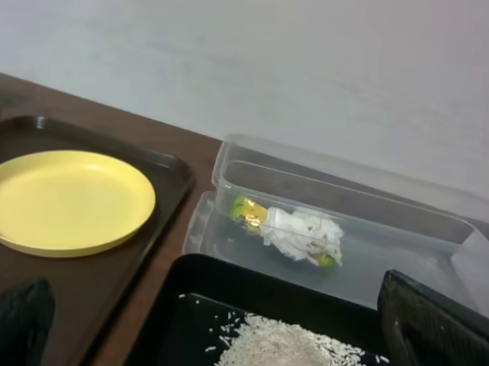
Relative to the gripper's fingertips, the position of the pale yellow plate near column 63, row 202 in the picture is higher.
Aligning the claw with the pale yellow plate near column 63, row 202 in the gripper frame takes 7 in to the left and 4 in down.
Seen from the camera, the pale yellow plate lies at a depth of 15 in.
